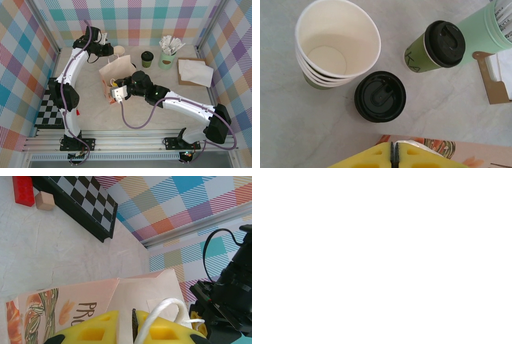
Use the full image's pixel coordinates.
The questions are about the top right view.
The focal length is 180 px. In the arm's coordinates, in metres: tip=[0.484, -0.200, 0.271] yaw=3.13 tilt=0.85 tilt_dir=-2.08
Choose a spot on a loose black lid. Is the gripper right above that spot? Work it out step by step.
Loose black lid: at (380, 96)
Spot straight below the gripper: (323, 139)
Error right in the picture ~ 0.087 m
Error up in the picture ~ 0.074 m
Picture right, in the arm's axes = (cos(yaw), sin(yaw)) = (cos(3.13), sin(3.13)) = (-1.000, 0.012)
Picture up, in the arm's axes = (-sin(yaw), cos(yaw)) = (-0.012, -1.000)
Move = error right * picture right + error up * picture up = 0.087 * (-1.000, 0.012) + 0.074 * (-0.012, -1.000) = (-0.088, -0.073) m
New position = tip + move = (0.484, -0.200) + (-0.088, -0.073) = (0.396, -0.273) m
Distance to move = sqrt((-0.088)**2 + (-0.073)**2) = 0.114 m
Lined up (within 0.02 m)? 0.114 >= 0.02, so no
